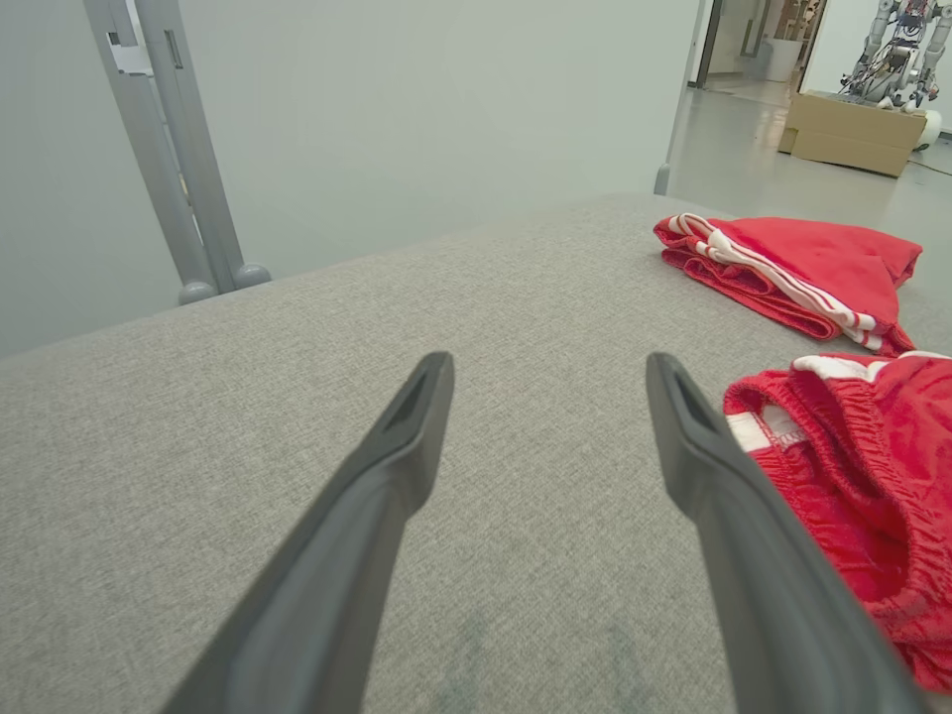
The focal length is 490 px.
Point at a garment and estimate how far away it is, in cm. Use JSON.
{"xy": [814, 274], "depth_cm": 36.2}
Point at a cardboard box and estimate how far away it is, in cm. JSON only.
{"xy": [863, 127], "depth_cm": 232.2}
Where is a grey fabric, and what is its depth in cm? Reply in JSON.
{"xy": [118, 462], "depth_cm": 19.4}
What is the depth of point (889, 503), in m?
0.180
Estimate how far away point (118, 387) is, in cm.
23.4
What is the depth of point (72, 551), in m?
0.160
